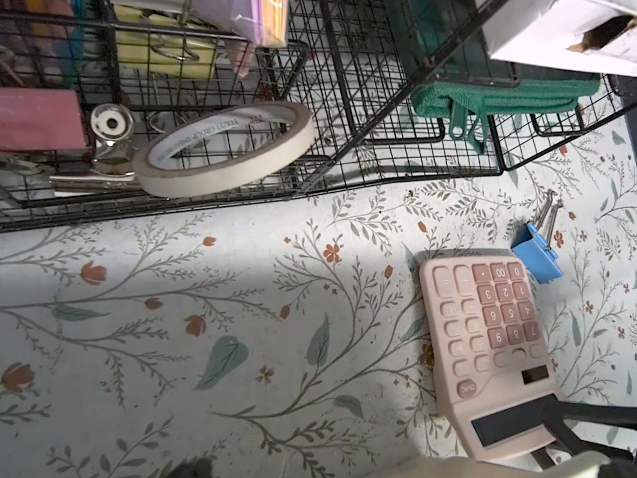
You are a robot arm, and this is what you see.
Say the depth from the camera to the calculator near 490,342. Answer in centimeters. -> 29.5 centimeters
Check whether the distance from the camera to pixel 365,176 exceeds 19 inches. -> no
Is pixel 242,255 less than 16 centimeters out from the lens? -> no
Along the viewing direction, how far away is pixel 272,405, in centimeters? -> 25.4 centimeters
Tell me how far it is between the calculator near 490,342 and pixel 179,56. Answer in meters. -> 0.275 meters
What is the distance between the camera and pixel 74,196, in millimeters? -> 238 millimeters
